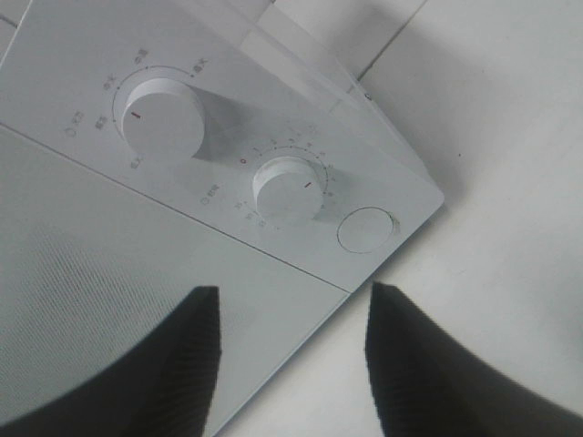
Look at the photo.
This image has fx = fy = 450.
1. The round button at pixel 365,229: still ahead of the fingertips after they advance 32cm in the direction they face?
no
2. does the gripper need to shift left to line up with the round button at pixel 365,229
no
